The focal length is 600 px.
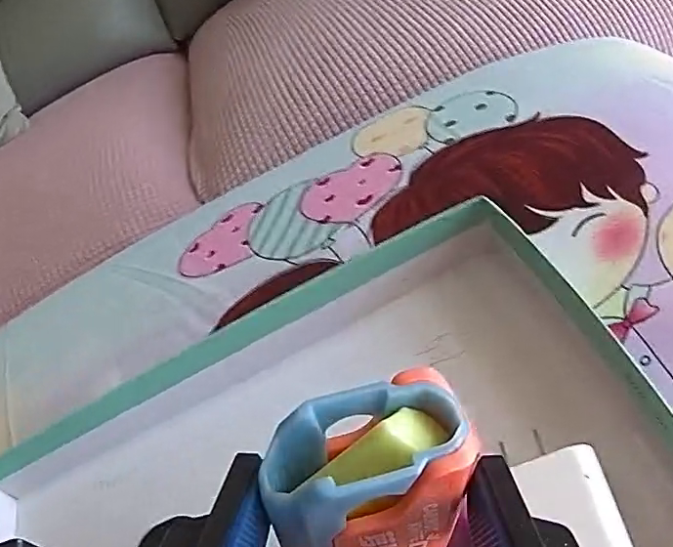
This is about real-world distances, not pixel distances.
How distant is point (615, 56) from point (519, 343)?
245 millimetres

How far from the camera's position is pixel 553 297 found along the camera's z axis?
22.0 centimetres

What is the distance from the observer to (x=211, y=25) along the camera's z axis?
816 millimetres

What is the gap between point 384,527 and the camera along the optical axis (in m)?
0.102

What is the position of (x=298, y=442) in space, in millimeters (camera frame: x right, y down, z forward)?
(-7, 31, 108)

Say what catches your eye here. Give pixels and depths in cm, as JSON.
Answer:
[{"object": "white charger", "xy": [577, 503], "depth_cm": 15.4}]

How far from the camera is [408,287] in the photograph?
26.6cm

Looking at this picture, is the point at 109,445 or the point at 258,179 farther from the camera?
the point at 258,179

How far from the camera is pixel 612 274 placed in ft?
0.749

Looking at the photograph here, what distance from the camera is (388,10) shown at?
52.1cm

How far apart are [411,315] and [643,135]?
15.7 cm

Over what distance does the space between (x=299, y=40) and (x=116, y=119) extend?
0.242 meters

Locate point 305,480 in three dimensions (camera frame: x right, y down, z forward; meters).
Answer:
(-0.006, 0.036, 0.102)

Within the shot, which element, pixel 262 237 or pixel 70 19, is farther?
pixel 70 19

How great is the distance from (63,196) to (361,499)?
53.3 cm

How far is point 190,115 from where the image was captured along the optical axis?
25.60 inches

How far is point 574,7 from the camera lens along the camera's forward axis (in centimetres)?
44.8

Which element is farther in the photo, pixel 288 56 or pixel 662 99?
pixel 288 56
